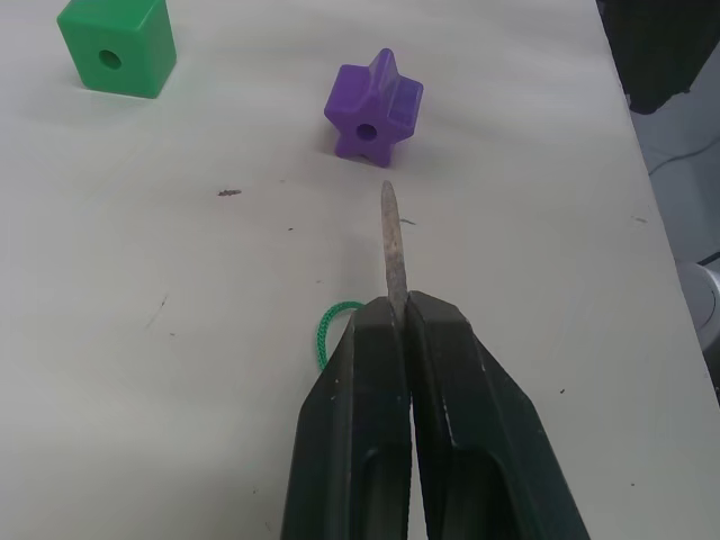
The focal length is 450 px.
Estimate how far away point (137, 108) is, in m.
0.166
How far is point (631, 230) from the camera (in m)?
0.169
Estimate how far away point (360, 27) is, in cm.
22.0
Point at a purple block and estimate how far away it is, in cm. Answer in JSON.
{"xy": [374, 107], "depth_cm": 14.5}
